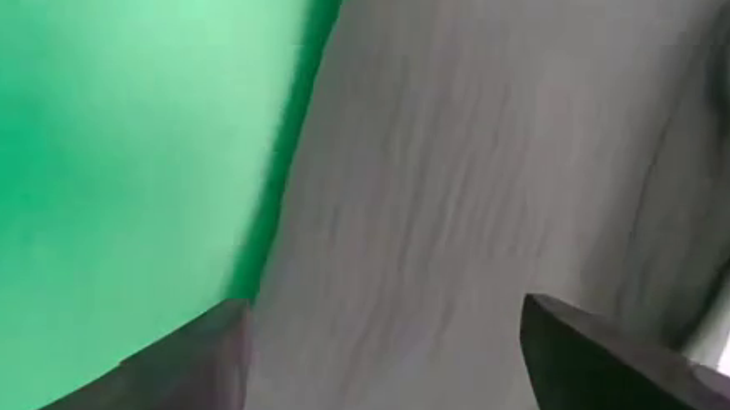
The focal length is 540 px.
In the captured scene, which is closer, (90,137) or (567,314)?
(567,314)

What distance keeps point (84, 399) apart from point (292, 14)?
0.14 meters

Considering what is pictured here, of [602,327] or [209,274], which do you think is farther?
[209,274]

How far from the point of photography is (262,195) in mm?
177

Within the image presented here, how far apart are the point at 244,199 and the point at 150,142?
0.111ft

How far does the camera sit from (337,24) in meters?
0.17

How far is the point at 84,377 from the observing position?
0.516 feet

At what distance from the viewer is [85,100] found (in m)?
0.14

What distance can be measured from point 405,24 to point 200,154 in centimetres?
7.4

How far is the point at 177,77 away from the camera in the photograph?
15.5 centimetres

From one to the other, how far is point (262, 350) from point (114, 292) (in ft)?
0.18

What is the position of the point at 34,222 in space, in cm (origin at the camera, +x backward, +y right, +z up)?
(-14.2, -9.0, -0.5)

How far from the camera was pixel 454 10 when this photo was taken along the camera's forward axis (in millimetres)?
171

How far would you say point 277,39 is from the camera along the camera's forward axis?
169mm

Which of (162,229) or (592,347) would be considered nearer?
(592,347)

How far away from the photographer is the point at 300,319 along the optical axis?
18.4 centimetres

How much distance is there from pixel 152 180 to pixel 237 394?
8.7 cm

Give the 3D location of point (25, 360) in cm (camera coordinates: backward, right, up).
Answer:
(-14.8, -9.8, -4.5)

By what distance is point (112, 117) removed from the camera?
14.8 centimetres

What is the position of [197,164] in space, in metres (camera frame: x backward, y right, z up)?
(-0.163, -0.051, 0.012)

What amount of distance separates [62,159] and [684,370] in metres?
0.15
